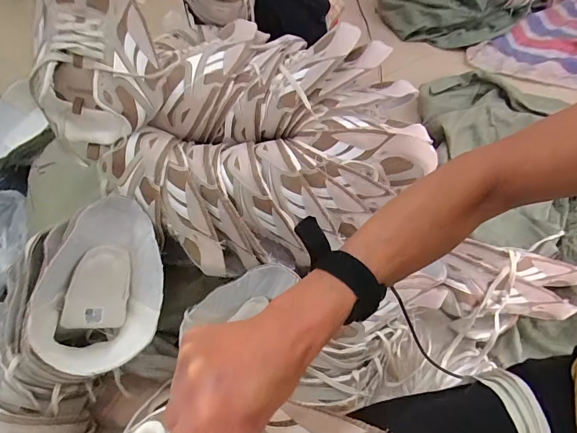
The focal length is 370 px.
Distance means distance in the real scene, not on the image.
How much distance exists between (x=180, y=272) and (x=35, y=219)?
35.0cm

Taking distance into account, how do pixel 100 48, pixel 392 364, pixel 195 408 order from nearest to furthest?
pixel 195 408 < pixel 100 48 < pixel 392 364

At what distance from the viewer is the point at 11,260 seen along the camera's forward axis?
72.4cm

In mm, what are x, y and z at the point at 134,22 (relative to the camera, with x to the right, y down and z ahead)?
(-205, -258, 492)

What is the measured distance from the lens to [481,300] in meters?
0.628

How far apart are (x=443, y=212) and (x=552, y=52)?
1428 mm

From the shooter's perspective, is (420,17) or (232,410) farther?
(420,17)

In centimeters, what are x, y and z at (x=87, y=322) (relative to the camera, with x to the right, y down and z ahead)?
(-29.6, 15.7, 54.5)

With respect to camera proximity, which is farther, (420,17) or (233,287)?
(420,17)

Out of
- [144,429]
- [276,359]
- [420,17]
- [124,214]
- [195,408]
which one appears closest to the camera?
[195,408]

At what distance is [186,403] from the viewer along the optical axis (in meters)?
0.210

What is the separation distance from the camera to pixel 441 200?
286mm

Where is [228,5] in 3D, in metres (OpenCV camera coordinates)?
(-0.122, -0.424, 0.744)

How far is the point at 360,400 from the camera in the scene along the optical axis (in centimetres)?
50.8

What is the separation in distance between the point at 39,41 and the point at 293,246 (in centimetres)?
44.2

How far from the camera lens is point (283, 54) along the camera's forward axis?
0.591 metres

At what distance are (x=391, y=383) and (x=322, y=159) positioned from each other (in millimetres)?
388

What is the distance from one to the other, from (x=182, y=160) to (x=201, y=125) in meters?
0.090

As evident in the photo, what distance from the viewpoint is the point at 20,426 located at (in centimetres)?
50.3

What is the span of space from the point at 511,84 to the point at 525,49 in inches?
11.00

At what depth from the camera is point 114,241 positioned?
53.5 centimetres

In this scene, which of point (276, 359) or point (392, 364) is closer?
point (276, 359)

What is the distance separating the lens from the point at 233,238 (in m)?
0.548
